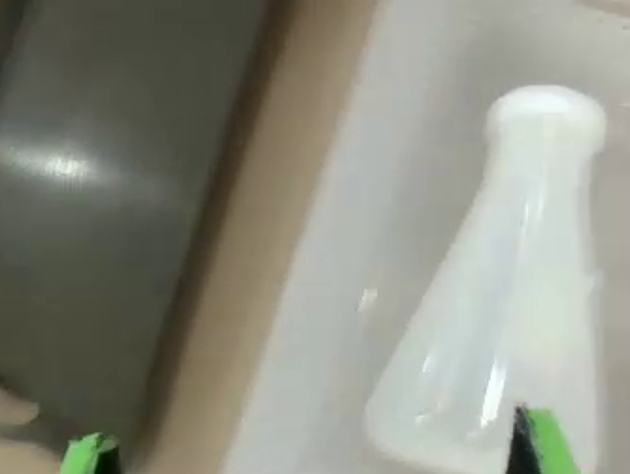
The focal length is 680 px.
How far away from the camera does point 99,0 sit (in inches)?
19.02

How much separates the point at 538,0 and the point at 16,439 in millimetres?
424

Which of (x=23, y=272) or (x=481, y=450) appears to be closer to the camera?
(x=481, y=450)

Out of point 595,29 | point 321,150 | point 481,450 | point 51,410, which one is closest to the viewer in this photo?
point 481,450

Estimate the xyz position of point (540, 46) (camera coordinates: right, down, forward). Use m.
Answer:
(0.121, -0.104, 0.347)

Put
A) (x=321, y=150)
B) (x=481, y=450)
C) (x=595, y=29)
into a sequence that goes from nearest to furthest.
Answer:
(x=481, y=450)
(x=595, y=29)
(x=321, y=150)

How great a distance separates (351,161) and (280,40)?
14.2cm

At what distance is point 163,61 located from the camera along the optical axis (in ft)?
1.47

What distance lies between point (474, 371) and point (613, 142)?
0.14 metres

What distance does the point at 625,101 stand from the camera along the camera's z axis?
325 millimetres

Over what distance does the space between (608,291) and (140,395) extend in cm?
29.0

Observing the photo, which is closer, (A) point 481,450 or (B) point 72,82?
(A) point 481,450

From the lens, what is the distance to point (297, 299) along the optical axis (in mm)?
309

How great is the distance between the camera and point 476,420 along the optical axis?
10.79 inches

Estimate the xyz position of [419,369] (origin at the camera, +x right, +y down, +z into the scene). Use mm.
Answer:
(46, 58, 294)

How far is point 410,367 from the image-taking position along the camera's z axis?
0.30 m

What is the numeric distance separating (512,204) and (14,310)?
0.37 metres

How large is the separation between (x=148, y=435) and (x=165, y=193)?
156 millimetres

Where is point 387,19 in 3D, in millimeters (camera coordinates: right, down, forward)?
(34, -101, 307)

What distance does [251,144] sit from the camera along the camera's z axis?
0.41 m

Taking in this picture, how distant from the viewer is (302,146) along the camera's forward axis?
0.40m

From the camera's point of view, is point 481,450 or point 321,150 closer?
point 481,450

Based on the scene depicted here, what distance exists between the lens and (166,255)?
0.43m
